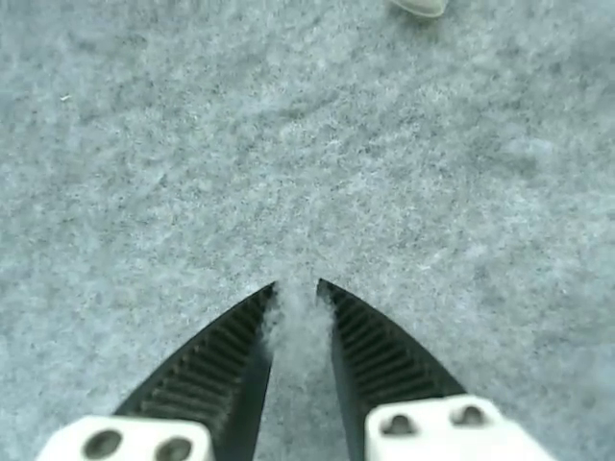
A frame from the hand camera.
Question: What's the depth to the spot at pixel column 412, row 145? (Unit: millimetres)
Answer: 133 millimetres

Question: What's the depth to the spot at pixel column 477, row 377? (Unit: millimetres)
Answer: 136 millimetres

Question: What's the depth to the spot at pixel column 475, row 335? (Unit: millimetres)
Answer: 135 millimetres

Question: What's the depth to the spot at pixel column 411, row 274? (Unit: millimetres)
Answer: 136 millimetres

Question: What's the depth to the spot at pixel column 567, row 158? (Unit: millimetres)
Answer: 128 millimetres

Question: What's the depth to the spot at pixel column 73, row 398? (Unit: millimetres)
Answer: 153 millimetres

